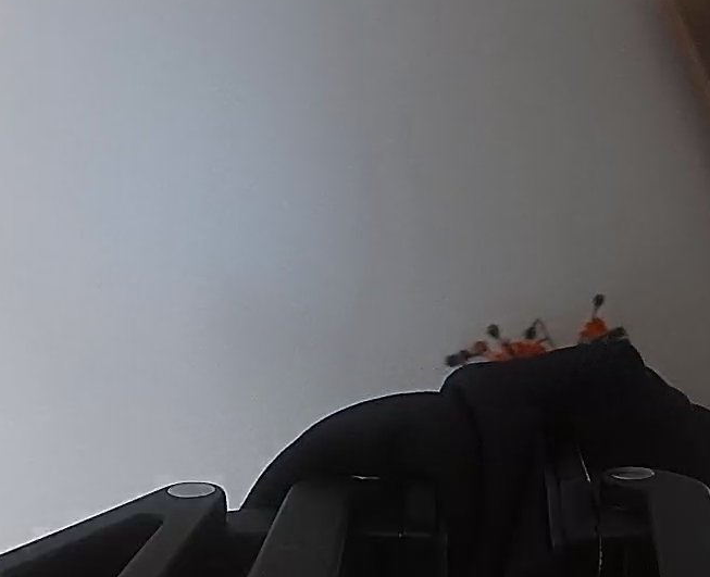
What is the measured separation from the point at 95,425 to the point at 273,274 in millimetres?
451

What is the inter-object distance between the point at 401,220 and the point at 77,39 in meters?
0.777

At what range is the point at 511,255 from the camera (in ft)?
6.026

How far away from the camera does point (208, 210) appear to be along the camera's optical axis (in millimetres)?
1542

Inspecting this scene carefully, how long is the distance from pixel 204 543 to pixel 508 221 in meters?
1.822

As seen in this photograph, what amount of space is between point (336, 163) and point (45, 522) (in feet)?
3.021

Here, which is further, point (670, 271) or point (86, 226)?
point (670, 271)

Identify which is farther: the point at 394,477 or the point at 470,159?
the point at 470,159

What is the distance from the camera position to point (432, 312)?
1.698 meters

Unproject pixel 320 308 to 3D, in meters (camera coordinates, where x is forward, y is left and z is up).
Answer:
(1.587, 0.068, -0.038)

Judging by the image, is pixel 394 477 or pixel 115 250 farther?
pixel 115 250

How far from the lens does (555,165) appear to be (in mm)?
1986

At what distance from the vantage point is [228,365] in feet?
4.839

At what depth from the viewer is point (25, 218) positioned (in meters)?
1.382

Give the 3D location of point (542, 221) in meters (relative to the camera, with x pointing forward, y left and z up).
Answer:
(1.911, -0.443, 0.160)

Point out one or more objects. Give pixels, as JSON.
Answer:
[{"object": "fabric", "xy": [547, 406]}]

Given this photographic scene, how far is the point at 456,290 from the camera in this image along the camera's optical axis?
174.0 cm

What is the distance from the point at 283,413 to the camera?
1.491 meters
